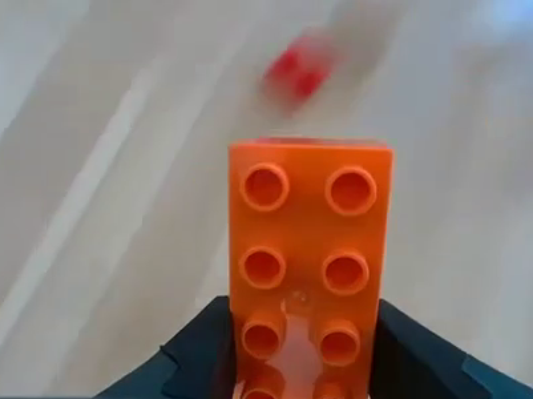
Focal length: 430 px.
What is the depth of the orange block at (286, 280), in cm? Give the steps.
Physical size ≈ 3.1 cm
Edges: (230, 276), (379, 287)
Size in the image = √((379 - 230)² + (287 - 276)²) = 149 px
Depth = focal length · physical size / size in the image = 430 · 3.1 / 149 = 8.9 cm
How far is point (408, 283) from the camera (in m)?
0.29
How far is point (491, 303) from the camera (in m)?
0.31
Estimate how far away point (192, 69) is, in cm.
27.4
